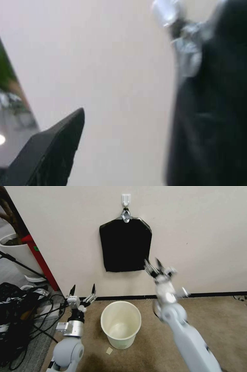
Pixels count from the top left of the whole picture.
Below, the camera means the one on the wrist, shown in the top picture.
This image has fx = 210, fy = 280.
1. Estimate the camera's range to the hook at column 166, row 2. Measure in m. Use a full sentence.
The hook at column 166, row 2 is at a depth of 0.298 meters.
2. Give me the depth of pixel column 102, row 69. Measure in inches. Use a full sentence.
From the viewpoint of this photo, pixel column 102, row 69 is 17.8 inches away.
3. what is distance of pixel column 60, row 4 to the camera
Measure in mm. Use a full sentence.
Relative to the camera, pixel column 60, row 4 sits at a depth of 546 millimeters.
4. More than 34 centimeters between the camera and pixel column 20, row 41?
Yes.
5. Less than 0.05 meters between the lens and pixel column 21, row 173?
No.
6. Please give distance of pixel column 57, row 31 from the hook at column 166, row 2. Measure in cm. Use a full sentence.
The distance of pixel column 57, row 31 from the hook at column 166, row 2 is about 36.8 centimeters.
